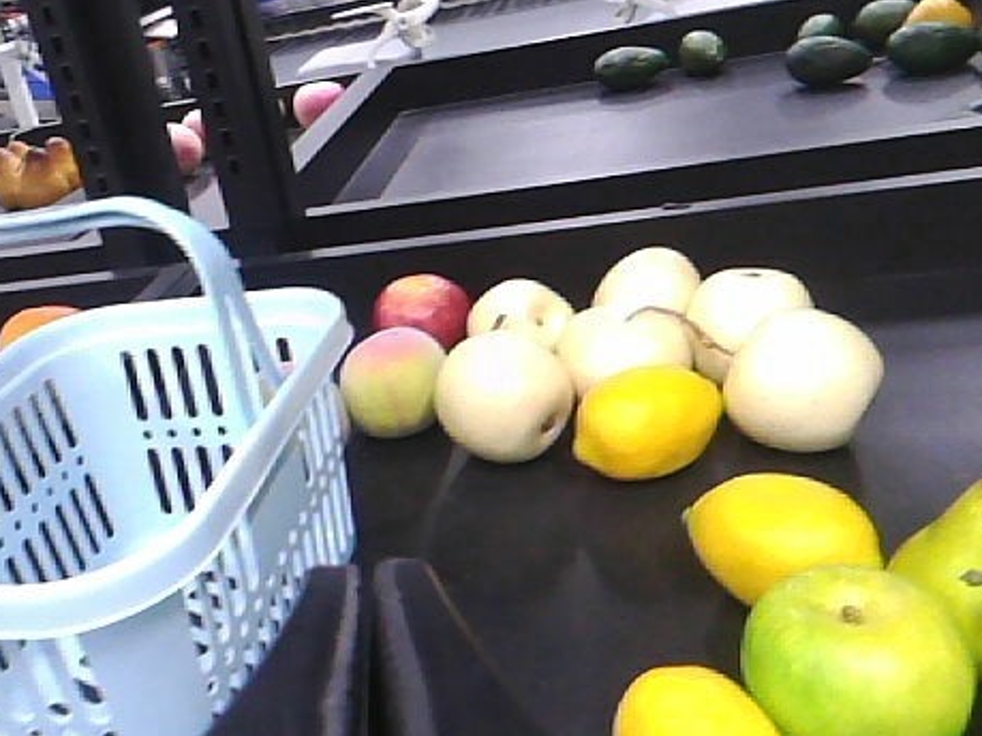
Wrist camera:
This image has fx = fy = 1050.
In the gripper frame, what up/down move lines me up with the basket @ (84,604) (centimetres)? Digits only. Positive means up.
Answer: -12.7
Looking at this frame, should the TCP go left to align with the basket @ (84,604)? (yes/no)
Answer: Yes
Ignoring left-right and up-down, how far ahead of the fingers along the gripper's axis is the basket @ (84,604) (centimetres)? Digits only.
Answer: 20.4
